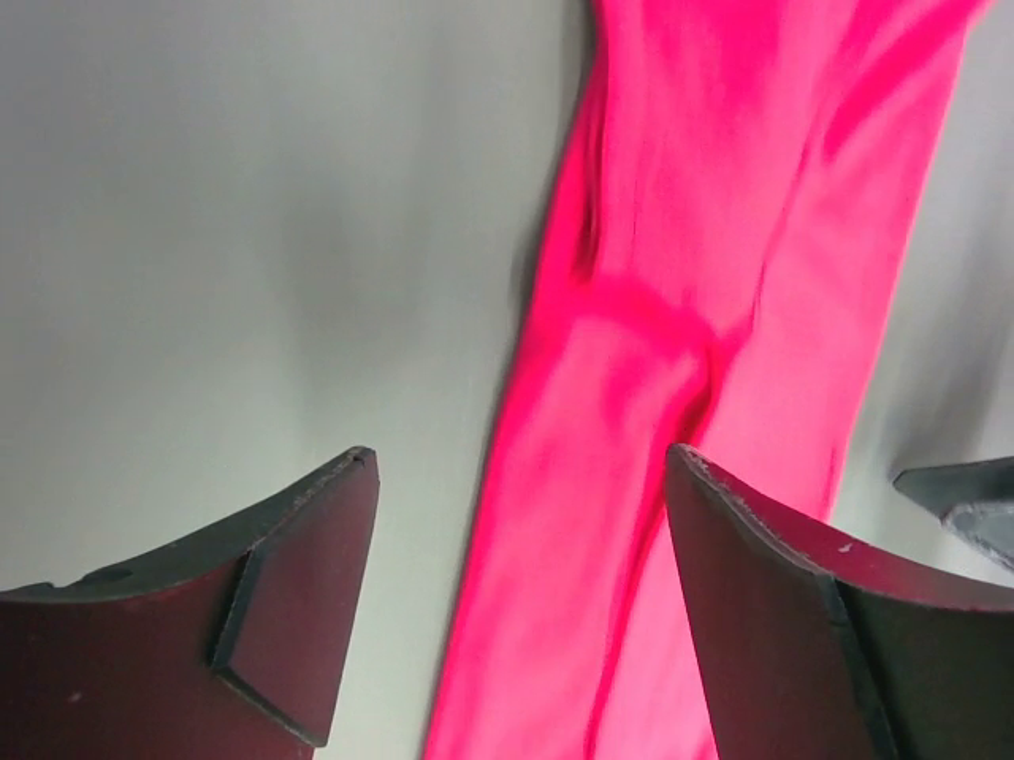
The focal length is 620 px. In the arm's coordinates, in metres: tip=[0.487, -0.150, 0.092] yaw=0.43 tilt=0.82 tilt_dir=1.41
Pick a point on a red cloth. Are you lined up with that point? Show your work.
Red cloth: at (754, 135)
Spot straight below the gripper: (417, 400)
Gap right in the picture ≈ 0.143 m
Gap up in the picture ≈ 0.093 m
Picture right, in the arm's axes = (cos(yaw), sin(yaw)) = (cos(0.43), sin(0.43)) = (0.909, 0.417)
Picture up, in the arm's axes = (-sin(yaw), cos(yaw)) = (-0.417, 0.909)
Move = gap right * picture right + gap up * picture up = 0.143 * (0.909, 0.417) + 0.093 * (-0.417, 0.909) = (0.091, 0.144) m
Goal = tip + move = (0.487, -0.150) + (0.091, 0.144) = (0.578, -0.006) m
Length of the move = sqrt(0.091^2 + 0.144^2) = 0.170 m
Lined up (within 0.02 m)? 0.170 >= 0.02, so no
